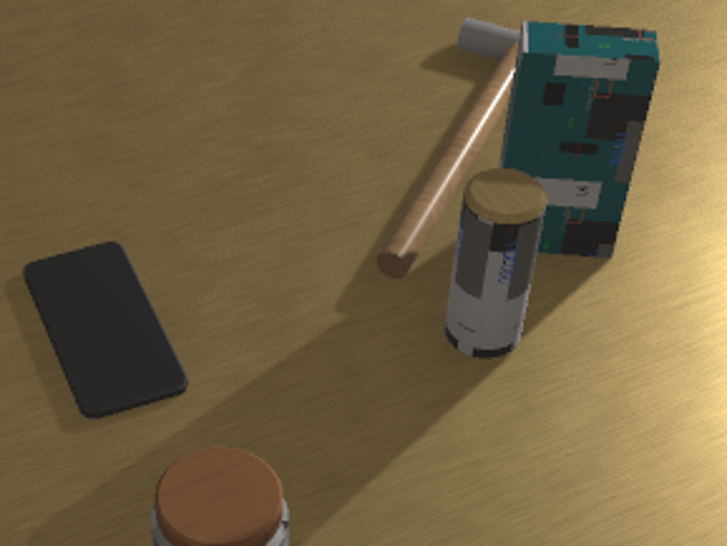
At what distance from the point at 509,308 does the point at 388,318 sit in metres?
0.100

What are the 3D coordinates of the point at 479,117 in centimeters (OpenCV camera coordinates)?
(9.0, -12.3, 119.9)

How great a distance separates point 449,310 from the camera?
1035 millimetres

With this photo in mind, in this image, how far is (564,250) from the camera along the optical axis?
1.121 meters

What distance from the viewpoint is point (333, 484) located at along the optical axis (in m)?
0.956

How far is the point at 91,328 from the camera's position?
1032 mm

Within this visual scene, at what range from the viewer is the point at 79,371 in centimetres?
100.2

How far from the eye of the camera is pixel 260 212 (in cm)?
114.2

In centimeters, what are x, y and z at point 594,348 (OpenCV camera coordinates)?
(16.1, 5.3, 105.8)

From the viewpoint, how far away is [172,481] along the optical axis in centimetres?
79.1

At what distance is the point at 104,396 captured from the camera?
0.987 m
